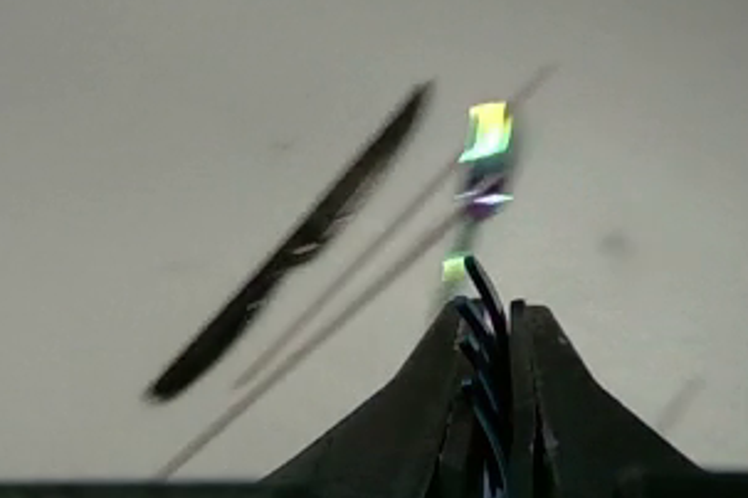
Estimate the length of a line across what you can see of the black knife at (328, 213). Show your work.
Physical span: about 20.3 cm
Edge pixels: (163, 400), (426, 103)
Span in the image = sqrt((426 - 163)^2 + (400 - 103)^2) = 397 px
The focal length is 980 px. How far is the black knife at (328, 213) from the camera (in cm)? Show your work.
Distance = focal length * physical span / span in the image = 980 * 20.3 / 397 = 50.1 cm
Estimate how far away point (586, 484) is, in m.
0.078
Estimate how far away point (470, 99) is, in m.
0.524
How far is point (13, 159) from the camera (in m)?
0.570
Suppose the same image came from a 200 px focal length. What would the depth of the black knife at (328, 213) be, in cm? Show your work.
Distance = focal length * physical span / span in the image = 200 * 20.3 / 397 = 10.2 cm
